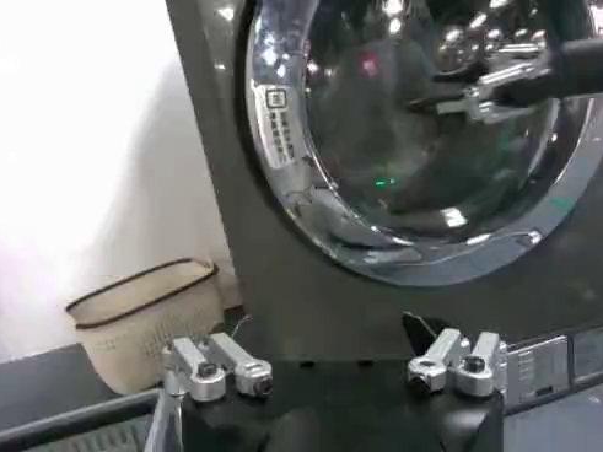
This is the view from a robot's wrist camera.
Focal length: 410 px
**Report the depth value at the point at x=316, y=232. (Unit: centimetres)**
54.8

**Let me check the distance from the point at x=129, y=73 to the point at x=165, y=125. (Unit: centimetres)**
19.4

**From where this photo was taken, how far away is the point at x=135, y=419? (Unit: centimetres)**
59.3

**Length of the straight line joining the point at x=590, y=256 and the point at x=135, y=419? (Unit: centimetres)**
77.2

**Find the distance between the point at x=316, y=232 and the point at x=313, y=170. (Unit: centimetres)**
8.4

